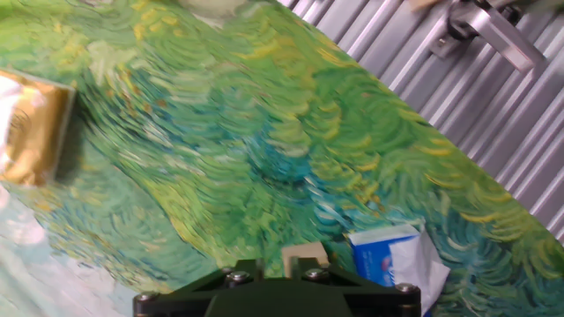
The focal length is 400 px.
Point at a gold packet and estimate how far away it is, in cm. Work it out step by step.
Location: (36, 99)
Edge pixels: (14, 182), (38, 78)
Apparent size = sqrt((38 - 14)^2 + (182 - 78)^2) = 107 px
Real size ≈ 13.4 cm
Distance = focal length * real size / apparent size = 400 * 13.4 / 107 = 50.1 cm
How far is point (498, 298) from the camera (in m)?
0.64
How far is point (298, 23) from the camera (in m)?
0.56
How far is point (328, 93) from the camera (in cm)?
57.5
